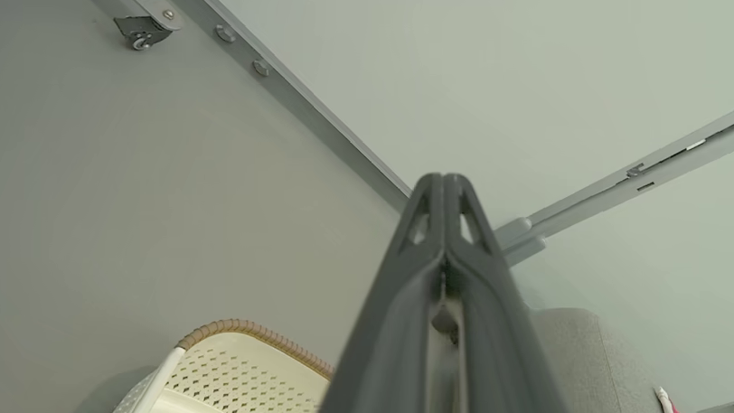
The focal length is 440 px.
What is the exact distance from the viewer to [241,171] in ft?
2.42

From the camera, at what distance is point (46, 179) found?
533 millimetres

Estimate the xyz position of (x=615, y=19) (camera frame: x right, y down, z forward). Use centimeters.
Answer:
(39.2, -29.6, 63.3)

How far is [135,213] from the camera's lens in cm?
58.8

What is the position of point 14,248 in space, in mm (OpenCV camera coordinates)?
(-348, 41, 485)

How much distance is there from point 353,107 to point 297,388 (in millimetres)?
503

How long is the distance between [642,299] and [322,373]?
0.89 metres

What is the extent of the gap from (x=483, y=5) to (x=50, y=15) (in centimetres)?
60.9

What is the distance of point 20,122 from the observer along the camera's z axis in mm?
537

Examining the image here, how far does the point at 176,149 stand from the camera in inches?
26.34

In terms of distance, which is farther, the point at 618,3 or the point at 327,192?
the point at 327,192

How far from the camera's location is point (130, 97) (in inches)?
25.68

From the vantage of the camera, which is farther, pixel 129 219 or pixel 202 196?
pixel 202 196

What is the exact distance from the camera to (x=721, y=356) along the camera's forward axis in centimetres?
110.4

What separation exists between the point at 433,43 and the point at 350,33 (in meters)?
0.14

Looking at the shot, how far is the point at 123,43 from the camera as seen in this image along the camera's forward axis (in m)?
0.68

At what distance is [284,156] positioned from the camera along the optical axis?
2.694ft

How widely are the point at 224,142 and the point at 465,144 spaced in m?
0.43

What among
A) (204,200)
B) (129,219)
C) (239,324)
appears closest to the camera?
(239,324)

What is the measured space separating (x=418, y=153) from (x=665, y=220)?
539 mm

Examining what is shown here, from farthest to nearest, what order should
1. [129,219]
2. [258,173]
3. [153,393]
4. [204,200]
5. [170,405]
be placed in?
[258,173] → [204,200] → [129,219] → [170,405] → [153,393]

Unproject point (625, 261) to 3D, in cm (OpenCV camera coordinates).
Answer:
(58.7, 12.9, 95.2)

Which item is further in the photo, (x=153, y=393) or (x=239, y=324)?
(x=239, y=324)
